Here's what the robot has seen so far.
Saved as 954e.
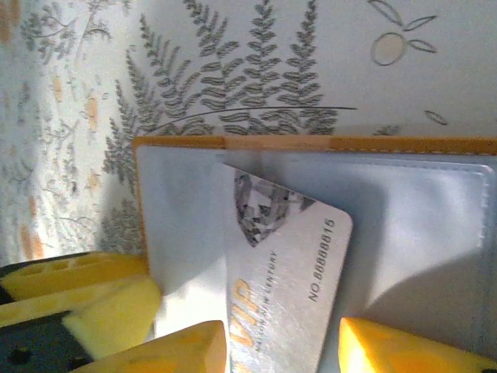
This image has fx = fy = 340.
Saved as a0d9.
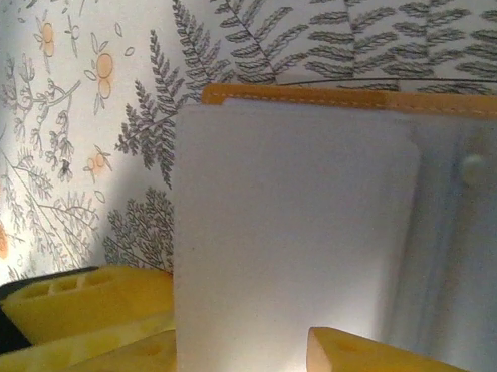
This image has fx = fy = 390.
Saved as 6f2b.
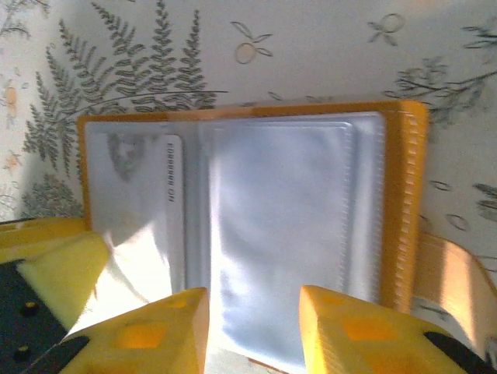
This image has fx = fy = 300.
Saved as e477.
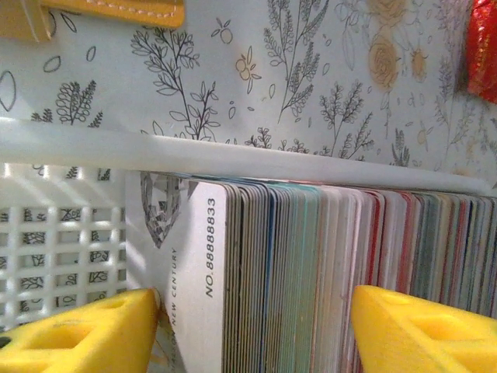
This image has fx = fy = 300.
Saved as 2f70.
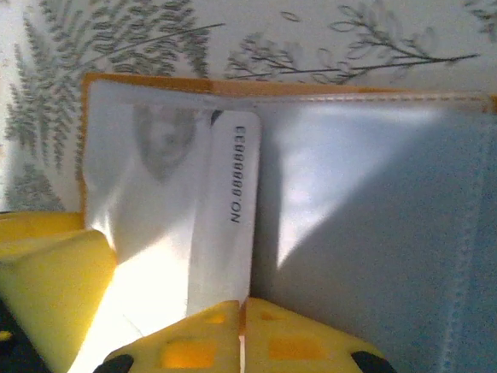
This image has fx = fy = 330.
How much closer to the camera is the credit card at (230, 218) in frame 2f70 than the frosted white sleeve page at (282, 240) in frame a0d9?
2.3 cm

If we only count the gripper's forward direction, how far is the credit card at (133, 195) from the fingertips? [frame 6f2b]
5.7 cm

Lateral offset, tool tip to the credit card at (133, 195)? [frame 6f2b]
5.6 cm to the left

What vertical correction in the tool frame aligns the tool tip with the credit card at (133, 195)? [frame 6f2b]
0.8 cm up

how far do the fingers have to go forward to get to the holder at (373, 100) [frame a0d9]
3.1 cm

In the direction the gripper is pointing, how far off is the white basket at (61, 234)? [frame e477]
1.3 cm

